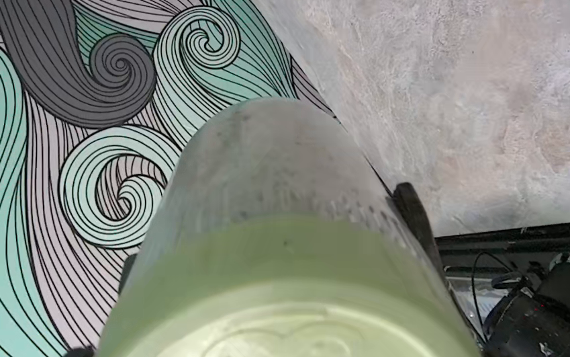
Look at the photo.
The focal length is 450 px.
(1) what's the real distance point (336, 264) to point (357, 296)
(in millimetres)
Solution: Roughly 5 mm in a straight line.
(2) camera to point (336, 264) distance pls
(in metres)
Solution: Around 0.075 m.
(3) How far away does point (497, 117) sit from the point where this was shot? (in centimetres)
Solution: Depth: 46.3 cm.
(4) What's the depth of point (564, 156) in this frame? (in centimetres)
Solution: Depth: 43.0 cm.
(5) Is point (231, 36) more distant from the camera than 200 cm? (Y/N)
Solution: N.
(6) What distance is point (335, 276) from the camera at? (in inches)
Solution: Close to 2.9 in.
